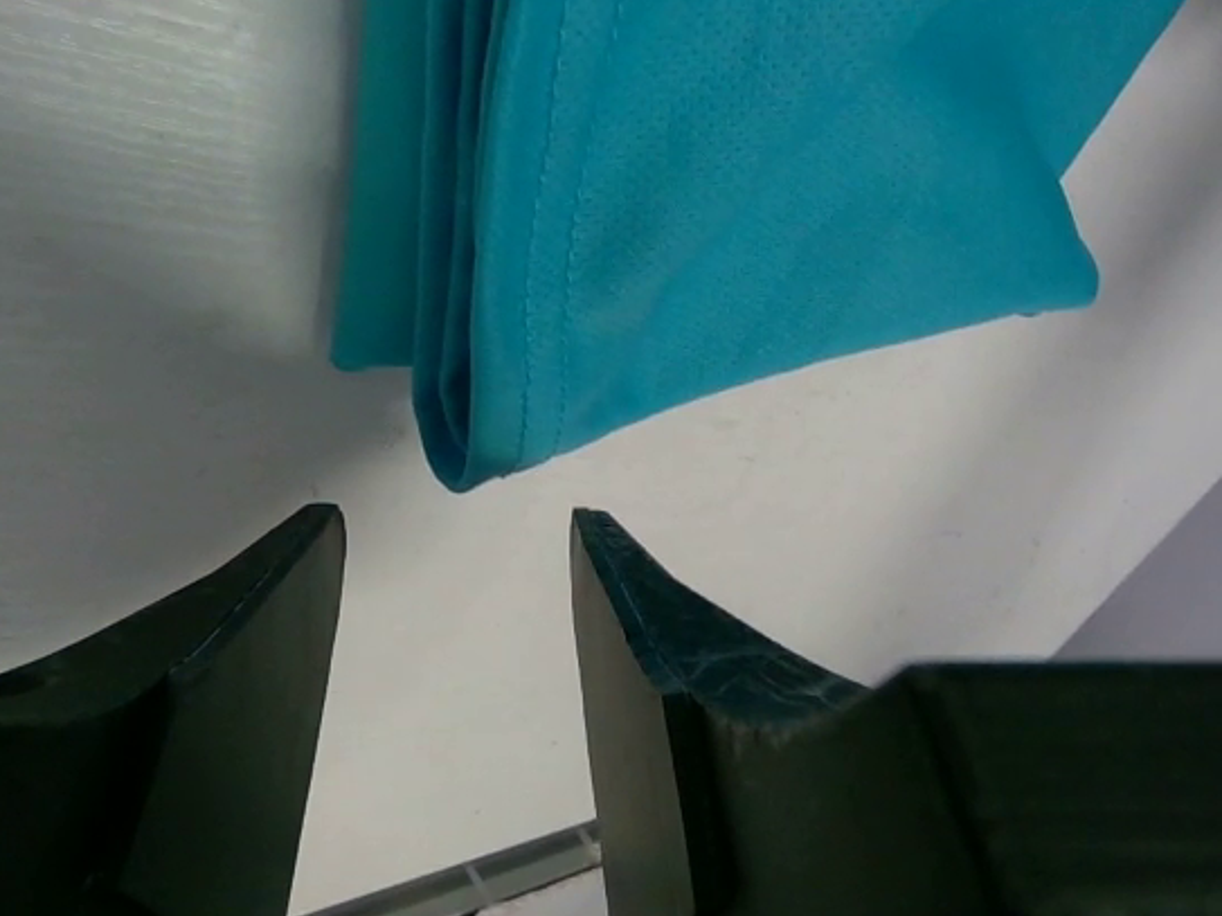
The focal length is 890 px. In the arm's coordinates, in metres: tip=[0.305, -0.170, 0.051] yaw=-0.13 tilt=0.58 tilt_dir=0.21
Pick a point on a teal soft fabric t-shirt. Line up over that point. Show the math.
Teal soft fabric t-shirt: at (698, 138)
Where the gripper would land: (360, 411)
Gap right in the picture ≈ 0.035 m
Gap up in the picture ≈ 0.062 m
Picture right, in the arm's axes = (cos(yaw), sin(yaw)) = (cos(-0.13), sin(-0.13)) = (0.992, -0.130)
Picture up, in the arm's axes = (-sin(yaw), cos(yaw)) = (0.130, 0.992)
Move = gap right × picture right + gap up × picture up = 0.035 × (0.992, -0.130) + 0.062 × (0.130, 0.992) = (0.043, 0.057) m
Target = tip + move = (0.305, -0.170) + (0.043, 0.057) = (0.348, -0.113) m
Distance to move = √(0.043² + 0.057²) = 0.071 m
Lined up before the move (within 0.02 m)? 0.071 ≥ 0.02, so no
